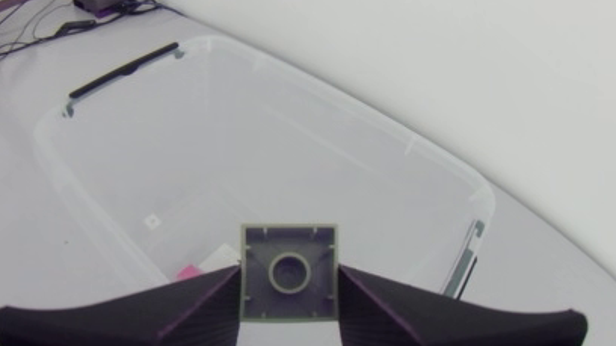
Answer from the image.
Distance of the yellow-green brick near (287,269) from the lens (metres)? 0.103 metres
Quick sanity check: point (293,162) more than 0.7 metres out from the camera? no
How far into the scene is point (213,115), counting from the camera (metres)? 0.337 metres
Depth estimate for point (264,156), please. [metres] 0.329 metres
